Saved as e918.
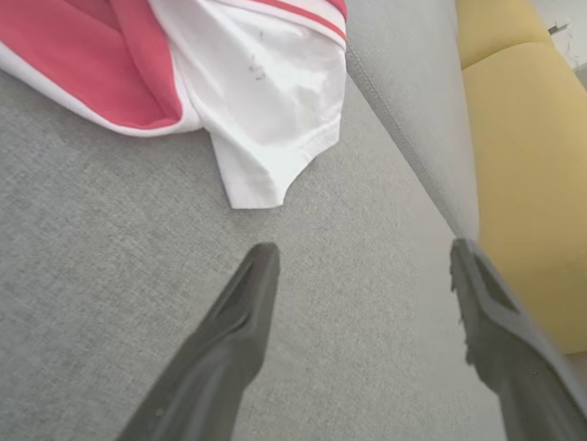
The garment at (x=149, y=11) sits 18.2 centimeters from the camera.
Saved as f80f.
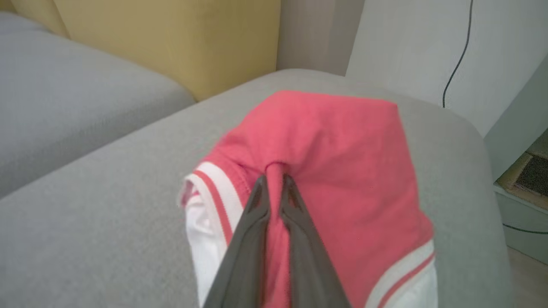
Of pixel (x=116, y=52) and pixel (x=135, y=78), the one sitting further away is pixel (x=116, y=52).
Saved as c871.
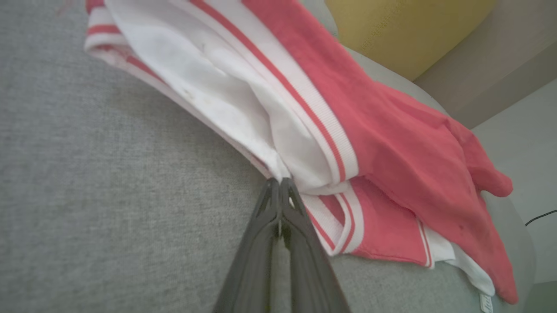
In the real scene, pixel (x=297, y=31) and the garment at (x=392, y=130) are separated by 7.7 centimeters, point to point.
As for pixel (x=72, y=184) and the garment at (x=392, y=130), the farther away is the garment at (x=392, y=130).
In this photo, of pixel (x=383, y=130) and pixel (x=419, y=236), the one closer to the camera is pixel (x=383, y=130).
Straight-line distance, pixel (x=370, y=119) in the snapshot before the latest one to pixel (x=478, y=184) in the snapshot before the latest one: 28.7 centimeters.
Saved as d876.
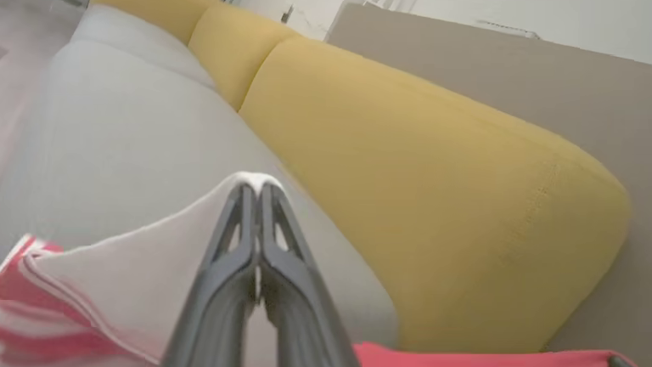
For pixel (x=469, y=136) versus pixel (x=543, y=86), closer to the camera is pixel (x=469, y=136).
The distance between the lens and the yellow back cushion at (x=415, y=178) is 79.3 centimeters.
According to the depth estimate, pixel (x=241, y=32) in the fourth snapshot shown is 177.2 centimeters from the camera.
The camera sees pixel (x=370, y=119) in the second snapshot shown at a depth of 11.6 centimeters.
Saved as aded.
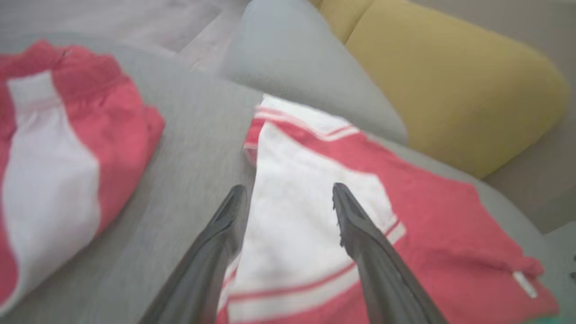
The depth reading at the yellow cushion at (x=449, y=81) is 64.7 centimeters.
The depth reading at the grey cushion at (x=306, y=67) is 56.8 centimeters.
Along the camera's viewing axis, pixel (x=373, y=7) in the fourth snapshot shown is 165.4 centimeters out.
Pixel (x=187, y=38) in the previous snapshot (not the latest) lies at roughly 250.2 centimeters from the camera.
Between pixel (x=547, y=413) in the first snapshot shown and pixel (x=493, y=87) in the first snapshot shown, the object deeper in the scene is pixel (x=493, y=87) in the first snapshot shown.
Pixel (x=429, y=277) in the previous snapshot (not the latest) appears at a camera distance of 71.1 centimeters.
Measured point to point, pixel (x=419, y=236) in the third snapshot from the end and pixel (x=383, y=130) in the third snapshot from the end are 8.8 centimeters apart.
